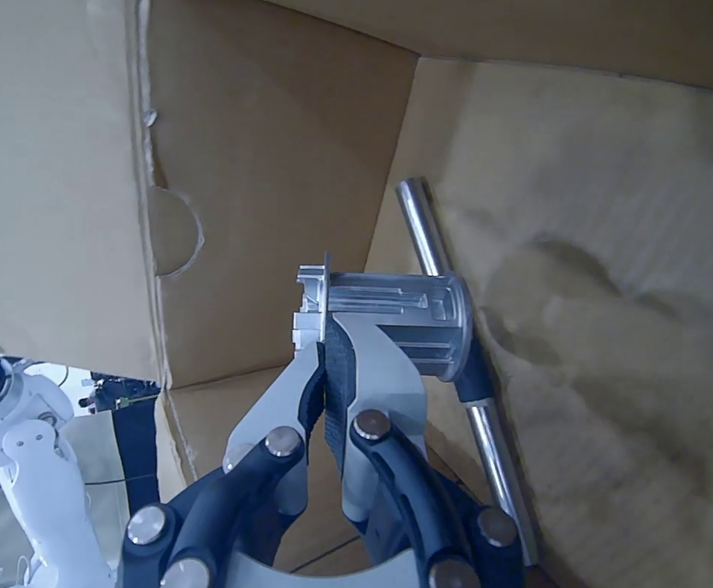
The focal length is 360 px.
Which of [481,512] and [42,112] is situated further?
[42,112]

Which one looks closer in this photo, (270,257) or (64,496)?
(270,257)

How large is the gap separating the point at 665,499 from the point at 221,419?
233mm

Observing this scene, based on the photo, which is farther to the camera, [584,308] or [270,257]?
[270,257]

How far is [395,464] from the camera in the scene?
0.076 m

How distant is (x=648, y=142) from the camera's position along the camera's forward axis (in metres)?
0.137

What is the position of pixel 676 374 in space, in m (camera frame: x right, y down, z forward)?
(0.123, 0.031, 0.135)

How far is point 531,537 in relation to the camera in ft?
0.610

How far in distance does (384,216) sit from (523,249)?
0.106m

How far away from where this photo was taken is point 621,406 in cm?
15.2

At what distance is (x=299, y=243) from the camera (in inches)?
9.49

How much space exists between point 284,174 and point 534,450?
205 mm

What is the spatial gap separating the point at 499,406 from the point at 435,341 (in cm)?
9.4

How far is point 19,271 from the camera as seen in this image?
197mm

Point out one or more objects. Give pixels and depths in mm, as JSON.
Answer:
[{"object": "steel rod", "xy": [426, 230], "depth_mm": 213}, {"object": "ribbed metal hub", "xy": [394, 315], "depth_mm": 135}]

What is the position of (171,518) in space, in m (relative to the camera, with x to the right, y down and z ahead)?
(-0.037, 0.045, 0.067)

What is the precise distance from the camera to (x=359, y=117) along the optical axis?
218 millimetres

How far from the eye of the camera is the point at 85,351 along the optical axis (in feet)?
0.745
